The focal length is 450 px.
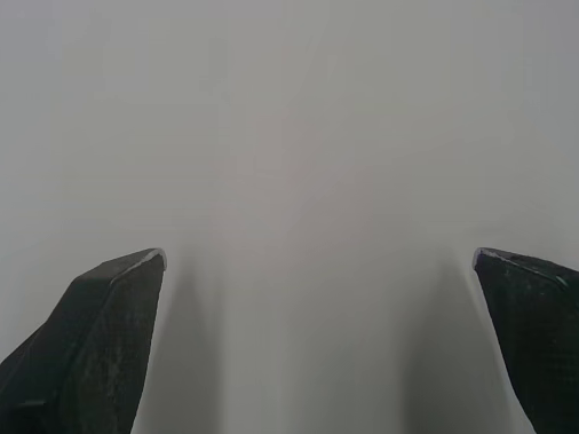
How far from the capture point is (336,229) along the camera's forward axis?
11.7 cm

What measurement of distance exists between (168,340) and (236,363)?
0.017 meters

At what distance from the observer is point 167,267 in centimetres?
11.5

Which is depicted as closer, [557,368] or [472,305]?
[557,368]

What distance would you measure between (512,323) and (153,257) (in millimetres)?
72

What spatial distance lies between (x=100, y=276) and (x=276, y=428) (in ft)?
0.169

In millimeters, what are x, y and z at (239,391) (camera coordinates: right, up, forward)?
(-11, -39, 101)

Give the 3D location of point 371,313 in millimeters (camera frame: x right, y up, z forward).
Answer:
(19, -23, 108)

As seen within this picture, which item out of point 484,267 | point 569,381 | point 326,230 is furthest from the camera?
point 326,230

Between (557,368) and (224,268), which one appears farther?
(224,268)

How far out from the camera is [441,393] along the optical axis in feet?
0.324

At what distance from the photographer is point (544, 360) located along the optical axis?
7.4 centimetres

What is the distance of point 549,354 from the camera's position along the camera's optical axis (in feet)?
0.240

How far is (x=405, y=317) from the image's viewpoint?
10.7cm

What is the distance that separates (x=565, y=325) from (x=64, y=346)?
7.4 centimetres

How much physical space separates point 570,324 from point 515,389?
0.88 inches

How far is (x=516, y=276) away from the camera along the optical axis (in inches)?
3.30

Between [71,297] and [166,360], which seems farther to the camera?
[166,360]

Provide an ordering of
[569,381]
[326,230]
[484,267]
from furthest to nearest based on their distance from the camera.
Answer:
[326,230], [484,267], [569,381]

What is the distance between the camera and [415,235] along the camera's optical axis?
11.5cm

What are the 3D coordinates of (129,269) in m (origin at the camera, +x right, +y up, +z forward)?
(-0.029, -0.009, 0.081)

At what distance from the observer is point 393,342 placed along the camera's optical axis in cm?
10.4
